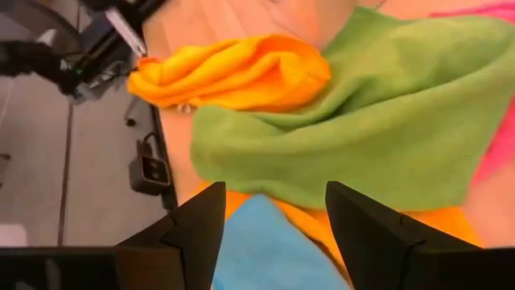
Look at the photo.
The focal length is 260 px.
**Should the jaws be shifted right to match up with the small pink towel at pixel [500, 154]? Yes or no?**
yes

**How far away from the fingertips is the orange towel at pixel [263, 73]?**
about 253 mm

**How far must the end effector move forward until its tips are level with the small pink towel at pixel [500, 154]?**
about 86 mm

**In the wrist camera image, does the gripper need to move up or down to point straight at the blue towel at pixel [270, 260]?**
down

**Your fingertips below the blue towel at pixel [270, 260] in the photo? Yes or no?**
no

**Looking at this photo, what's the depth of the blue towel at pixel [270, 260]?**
about 235 mm

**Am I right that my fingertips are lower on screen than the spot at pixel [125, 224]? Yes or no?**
no

